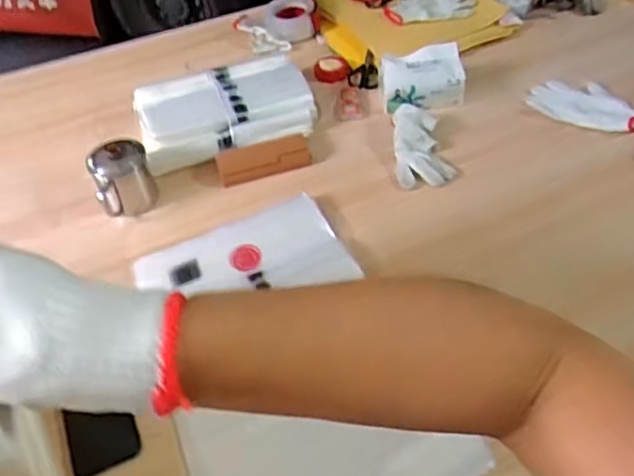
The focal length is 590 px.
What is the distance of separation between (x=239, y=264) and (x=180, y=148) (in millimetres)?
266

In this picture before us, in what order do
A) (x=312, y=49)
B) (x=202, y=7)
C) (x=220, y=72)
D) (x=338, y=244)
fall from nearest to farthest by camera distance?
(x=338, y=244) < (x=220, y=72) < (x=312, y=49) < (x=202, y=7)

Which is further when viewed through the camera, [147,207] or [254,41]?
[254,41]

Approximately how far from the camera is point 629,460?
261 millimetres

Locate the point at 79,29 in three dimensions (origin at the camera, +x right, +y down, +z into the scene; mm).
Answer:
(-1059, -929, 2645)

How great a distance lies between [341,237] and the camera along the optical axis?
872 millimetres

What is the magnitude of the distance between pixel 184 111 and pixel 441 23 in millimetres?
559

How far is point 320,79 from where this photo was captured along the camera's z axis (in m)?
1.133

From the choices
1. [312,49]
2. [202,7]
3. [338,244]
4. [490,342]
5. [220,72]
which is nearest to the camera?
[490,342]

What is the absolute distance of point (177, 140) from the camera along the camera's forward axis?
3.253 feet

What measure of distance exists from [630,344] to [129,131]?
977 mm

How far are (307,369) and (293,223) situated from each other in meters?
0.617

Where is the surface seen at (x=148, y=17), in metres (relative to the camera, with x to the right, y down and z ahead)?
(-0.717, -0.937, 2.520)

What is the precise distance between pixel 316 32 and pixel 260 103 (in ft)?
1.028

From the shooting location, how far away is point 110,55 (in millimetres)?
1312

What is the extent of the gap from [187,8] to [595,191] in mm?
2002

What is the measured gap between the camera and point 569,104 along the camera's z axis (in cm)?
99.3

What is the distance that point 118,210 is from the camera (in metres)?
0.935

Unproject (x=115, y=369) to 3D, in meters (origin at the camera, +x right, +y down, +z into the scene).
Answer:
(-0.073, 0.048, 0.216)

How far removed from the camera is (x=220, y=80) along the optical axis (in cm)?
106.2

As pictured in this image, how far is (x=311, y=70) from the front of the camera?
115.6cm

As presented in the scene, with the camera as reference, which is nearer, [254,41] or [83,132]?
[83,132]

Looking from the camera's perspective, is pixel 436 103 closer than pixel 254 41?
Yes
